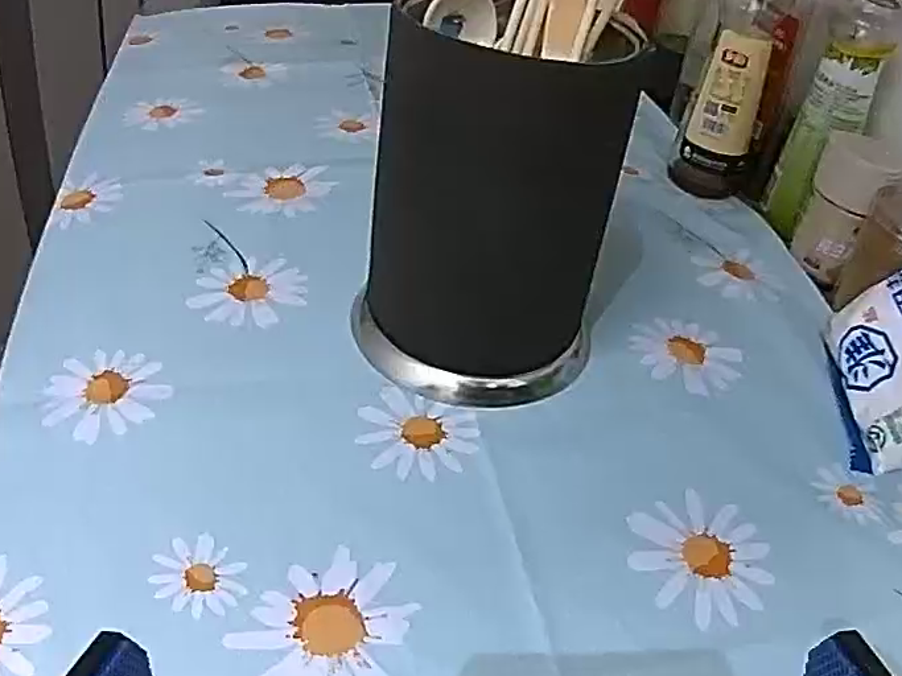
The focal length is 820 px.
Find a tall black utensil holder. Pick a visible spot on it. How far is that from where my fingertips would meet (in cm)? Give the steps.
Where the fingertips would meet: pixel (483, 628), depth ≈ 13.1 cm
Tall black utensil holder: pixel (497, 155), depth ≈ 29.5 cm
Ahead = object depth − fingertip depth = 29.5 − 13.1 = 16.4 cm
Right of the fingertips ≈ 0.5 cm
Down from the fingertips ≈ -13.2 cm
Straight-line distance = √(ahead² + right² + down²) = √(16.4² + 0.5² + (-13.2)²) = 21.1 cm
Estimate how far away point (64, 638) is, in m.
0.261
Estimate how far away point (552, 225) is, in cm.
32.4
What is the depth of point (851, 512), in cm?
35.6
